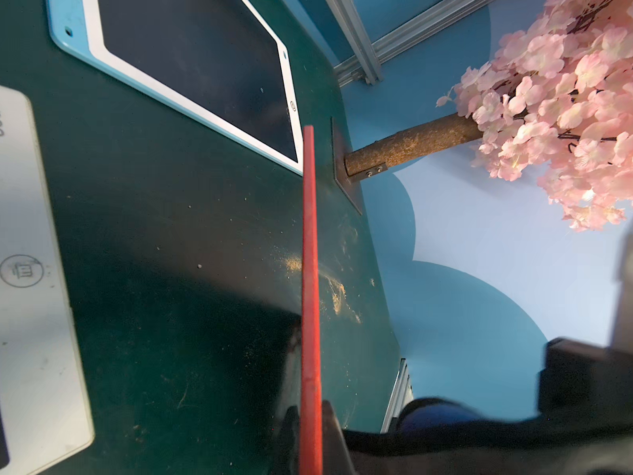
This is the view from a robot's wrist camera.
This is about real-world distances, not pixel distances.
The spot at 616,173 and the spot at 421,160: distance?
About 31.6 centimeters
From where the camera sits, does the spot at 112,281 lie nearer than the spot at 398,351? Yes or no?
Yes
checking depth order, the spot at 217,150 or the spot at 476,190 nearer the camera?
The spot at 217,150
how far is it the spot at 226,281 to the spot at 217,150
About 10.5 centimeters
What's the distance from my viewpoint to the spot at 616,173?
About 37.3 centimeters
